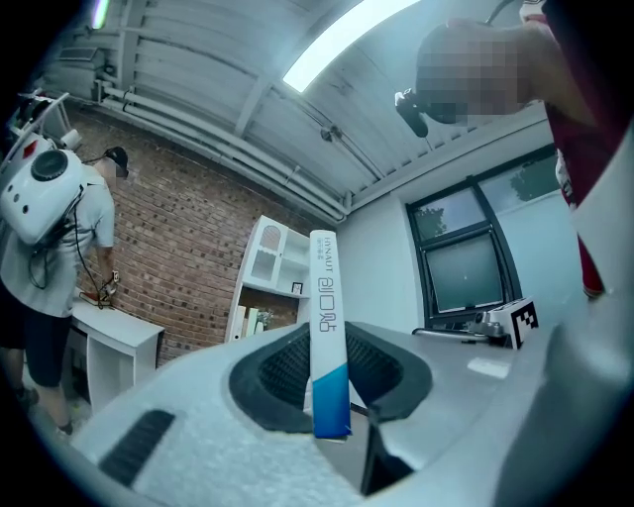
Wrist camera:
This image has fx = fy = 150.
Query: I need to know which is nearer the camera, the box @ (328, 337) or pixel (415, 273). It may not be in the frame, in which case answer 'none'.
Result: box @ (328, 337)
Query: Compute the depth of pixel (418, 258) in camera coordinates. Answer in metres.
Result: 1.52
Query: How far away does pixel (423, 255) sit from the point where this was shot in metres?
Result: 1.55
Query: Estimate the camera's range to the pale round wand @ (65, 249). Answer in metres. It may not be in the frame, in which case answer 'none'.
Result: none
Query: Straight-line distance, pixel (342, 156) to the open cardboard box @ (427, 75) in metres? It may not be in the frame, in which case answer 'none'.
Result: none
